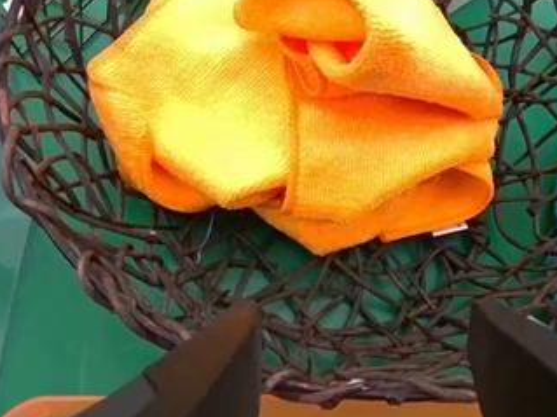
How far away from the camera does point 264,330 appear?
0.970ft

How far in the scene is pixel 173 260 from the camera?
0.303m

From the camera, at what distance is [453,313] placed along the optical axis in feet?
1.007

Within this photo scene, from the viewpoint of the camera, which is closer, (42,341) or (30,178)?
(30,178)

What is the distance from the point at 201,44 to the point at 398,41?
101mm

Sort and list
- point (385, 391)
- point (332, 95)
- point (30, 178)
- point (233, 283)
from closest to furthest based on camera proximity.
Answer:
1. point (385, 391)
2. point (30, 178)
3. point (332, 95)
4. point (233, 283)

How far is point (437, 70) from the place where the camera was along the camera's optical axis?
25.5cm

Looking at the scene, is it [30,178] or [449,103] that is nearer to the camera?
[30,178]

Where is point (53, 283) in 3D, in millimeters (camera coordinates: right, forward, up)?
(-121, 312, -41)

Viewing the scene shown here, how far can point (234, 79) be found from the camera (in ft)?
0.908

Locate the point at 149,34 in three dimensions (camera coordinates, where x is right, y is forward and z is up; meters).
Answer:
(-0.064, 0.293, 0.088)

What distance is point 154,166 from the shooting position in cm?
28.7

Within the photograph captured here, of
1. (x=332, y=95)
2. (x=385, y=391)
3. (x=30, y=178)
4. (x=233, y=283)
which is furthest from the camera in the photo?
(x=233, y=283)

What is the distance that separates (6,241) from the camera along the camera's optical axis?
0.321 m

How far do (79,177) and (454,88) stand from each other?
0.180m

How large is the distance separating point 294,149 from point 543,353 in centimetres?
19.3

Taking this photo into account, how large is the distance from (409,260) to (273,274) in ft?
0.263

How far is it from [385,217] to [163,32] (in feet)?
0.484

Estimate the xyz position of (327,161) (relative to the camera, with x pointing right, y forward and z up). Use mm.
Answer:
(23, 261, 22)

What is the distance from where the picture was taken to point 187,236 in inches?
12.25

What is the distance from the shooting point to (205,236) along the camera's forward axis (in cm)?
31.5

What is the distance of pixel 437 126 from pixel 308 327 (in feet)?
0.409

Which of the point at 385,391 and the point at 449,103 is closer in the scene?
the point at 385,391
